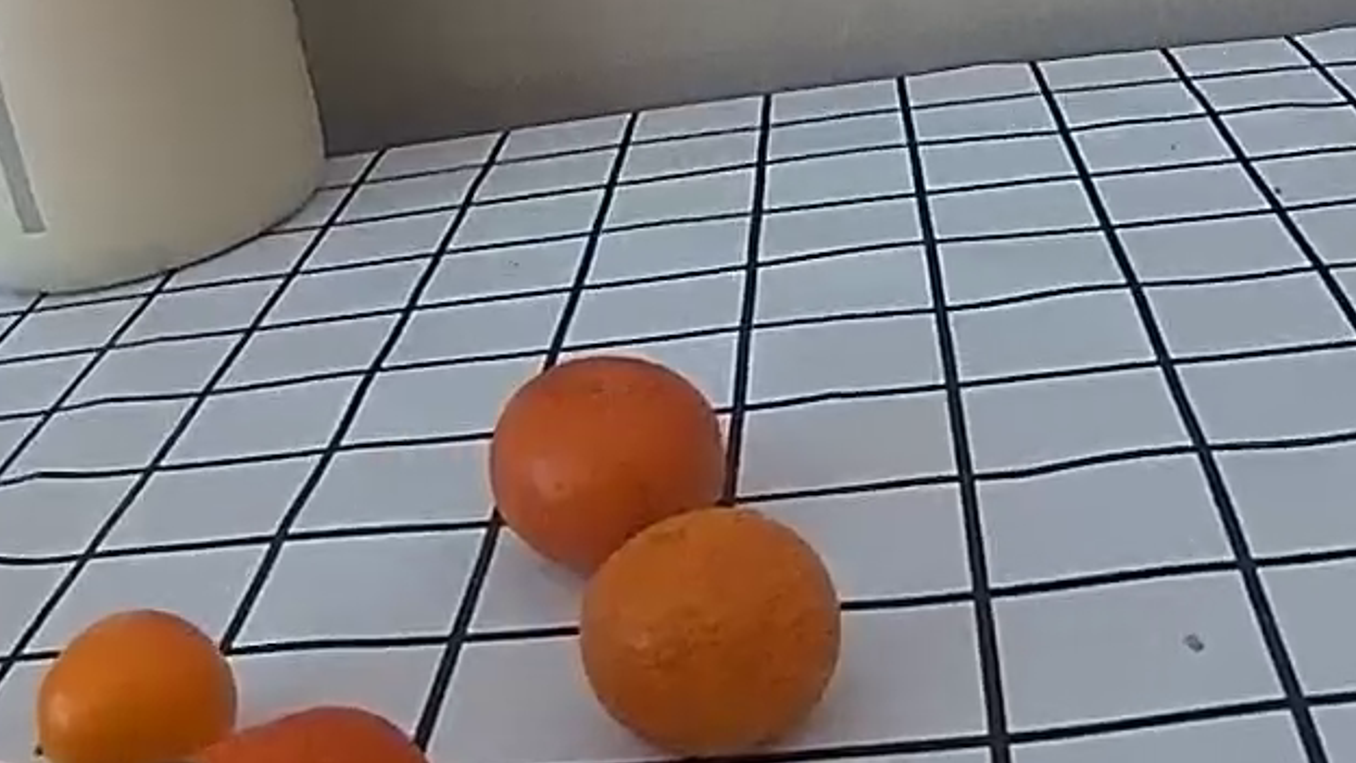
the depth at the orange fruit at (713, 614)?
Answer:
Looks like 23.4 centimetres.
open gripper how much for the orange fruit at (713, 614)?
Answer:
Somewhere near 3.9 centimetres.
